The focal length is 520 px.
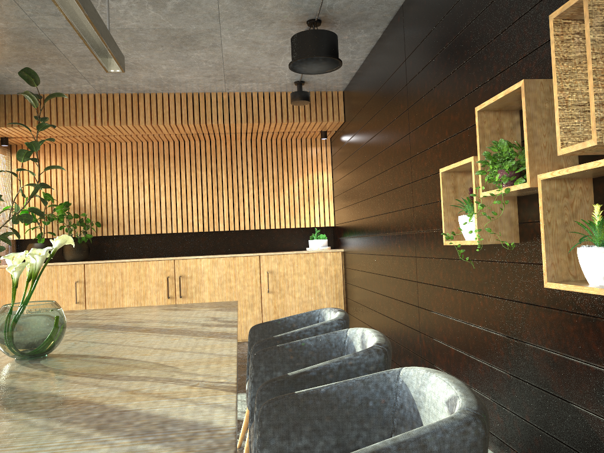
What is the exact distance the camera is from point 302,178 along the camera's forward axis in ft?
28.1

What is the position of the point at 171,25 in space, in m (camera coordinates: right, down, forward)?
(-1.23, -1.90, 4.94)

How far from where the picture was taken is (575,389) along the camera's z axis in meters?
2.47

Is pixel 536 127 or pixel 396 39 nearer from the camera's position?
pixel 536 127

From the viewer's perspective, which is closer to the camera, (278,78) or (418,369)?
(418,369)

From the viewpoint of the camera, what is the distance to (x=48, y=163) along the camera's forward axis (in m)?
7.91

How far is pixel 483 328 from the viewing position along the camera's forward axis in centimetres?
342

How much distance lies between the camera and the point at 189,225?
813cm

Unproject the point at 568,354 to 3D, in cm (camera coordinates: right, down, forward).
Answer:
(128, 61, 251)

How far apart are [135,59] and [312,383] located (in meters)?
4.79

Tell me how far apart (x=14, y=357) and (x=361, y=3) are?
393 cm

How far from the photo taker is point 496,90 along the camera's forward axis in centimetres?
309

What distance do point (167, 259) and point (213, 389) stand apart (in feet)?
19.8

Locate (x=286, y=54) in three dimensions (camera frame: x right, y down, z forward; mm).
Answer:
(-168, -1917, 5832)

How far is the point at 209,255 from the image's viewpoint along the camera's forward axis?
8157 mm

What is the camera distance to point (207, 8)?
4623mm

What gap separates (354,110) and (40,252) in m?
4.99

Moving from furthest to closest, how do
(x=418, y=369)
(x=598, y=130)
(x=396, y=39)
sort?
(x=396, y=39)
(x=598, y=130)
(x=418, y=369)

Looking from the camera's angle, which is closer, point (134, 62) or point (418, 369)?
point (418, 369)

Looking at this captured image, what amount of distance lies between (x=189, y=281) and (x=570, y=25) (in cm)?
622

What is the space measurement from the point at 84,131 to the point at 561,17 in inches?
256

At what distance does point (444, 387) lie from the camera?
5.20 ft

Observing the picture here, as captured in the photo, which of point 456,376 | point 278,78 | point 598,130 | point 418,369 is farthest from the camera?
point 278,78
